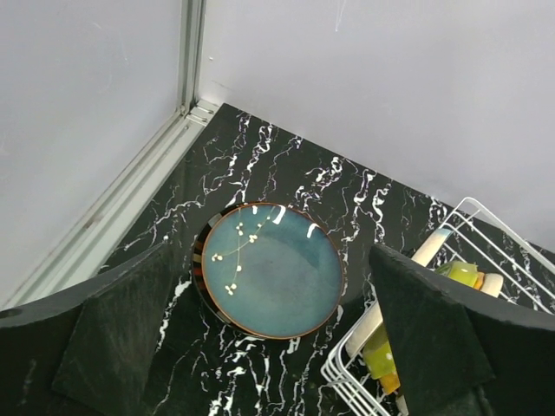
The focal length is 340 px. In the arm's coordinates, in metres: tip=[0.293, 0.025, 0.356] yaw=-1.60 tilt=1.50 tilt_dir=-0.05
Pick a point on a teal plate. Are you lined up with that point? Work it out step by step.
Teal plate: at (272, 272)
Where the gripper would land if lowered straight down: (201, 383)
Error right in the picture ~ 0.084 m
Error up in the picture ~ 0.154 m
Picture right, in the arm's axes = (cos(yaw), sin(yaw)) = (cos(-1.60), sin(-1.60)) = (-0.029, -1.000)
Picture up, in the arm's axes = (-sin(yaw), cos(yaw)) = (1.000, -0.029)
Move = error right * picture right + error up * picture up = 0.084 * (-0.029, -1.000) + 0.154 * (1.000, -0.029) = (0.152, -0.088) m
New position = tip + move = (0.293, 0.025) + (0.152, -0.088) = (0.445, -0.063) m
Length of the move = sqrt(0.152**2 + (-0.088)**2) = 0.176 m
Lined up (within 0.02 m)? 0.176 >= 0.02, so no
